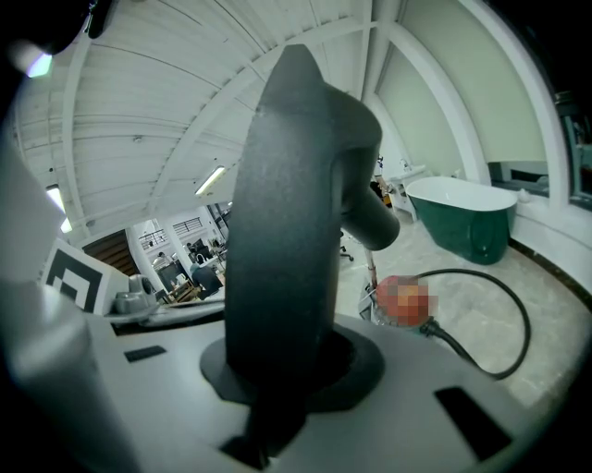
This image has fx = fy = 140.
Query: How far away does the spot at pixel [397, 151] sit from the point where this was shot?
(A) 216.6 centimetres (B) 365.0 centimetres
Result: A
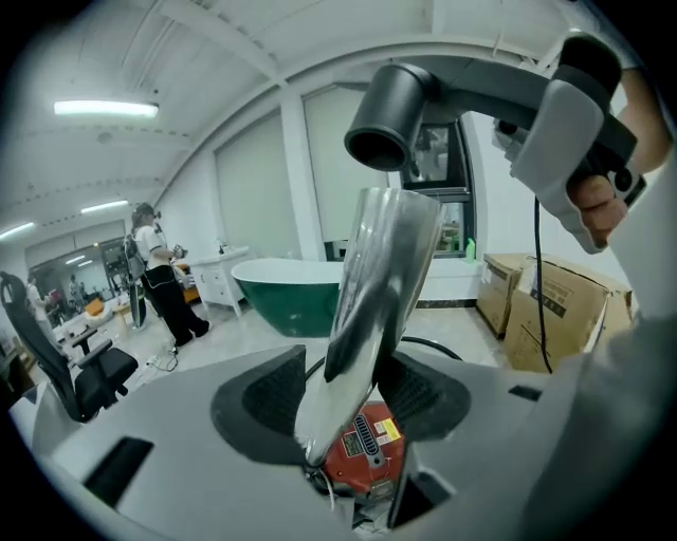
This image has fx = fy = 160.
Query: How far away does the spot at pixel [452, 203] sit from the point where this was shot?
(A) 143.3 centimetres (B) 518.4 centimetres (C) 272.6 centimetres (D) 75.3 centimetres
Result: A
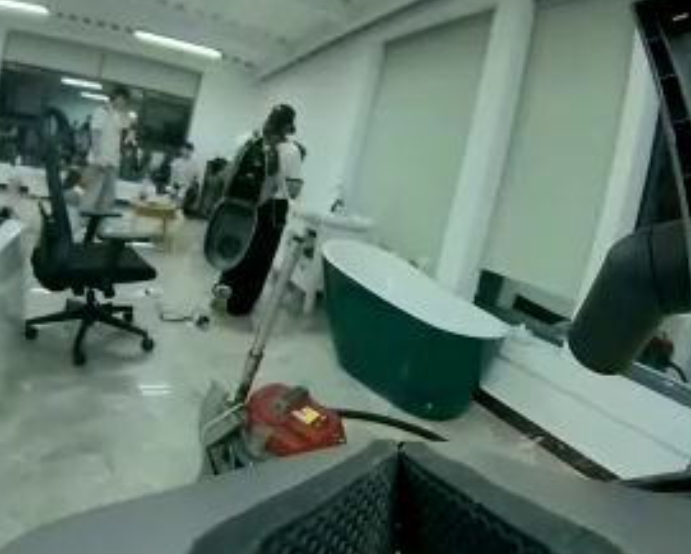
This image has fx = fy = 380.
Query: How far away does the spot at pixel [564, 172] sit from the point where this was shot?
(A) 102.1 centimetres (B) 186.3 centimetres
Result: B
